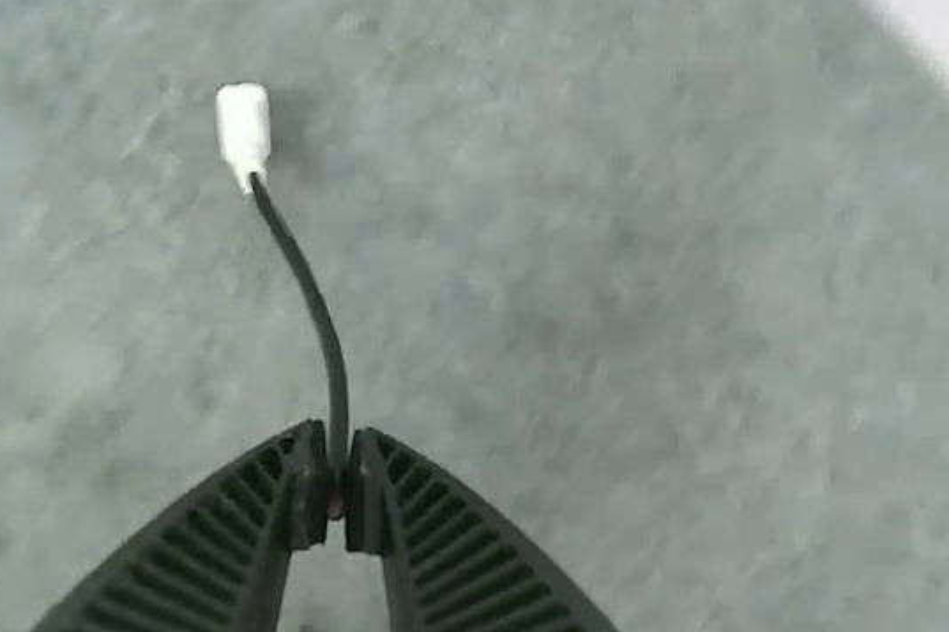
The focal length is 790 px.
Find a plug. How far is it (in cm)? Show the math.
Pixel: (242, 129)
Opposite edges: (218, 139), (269, 137)
Size in the image = √((269 - 218)² + (139 - 137)²) = 51 px
Real size ≈ 1.6 cm
Distance = focal length · real size / size in the image = 790 · 1.6 / 51 = 24.8 cm
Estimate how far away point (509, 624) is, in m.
0.089
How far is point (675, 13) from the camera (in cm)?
31.0
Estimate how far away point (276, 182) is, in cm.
27.0
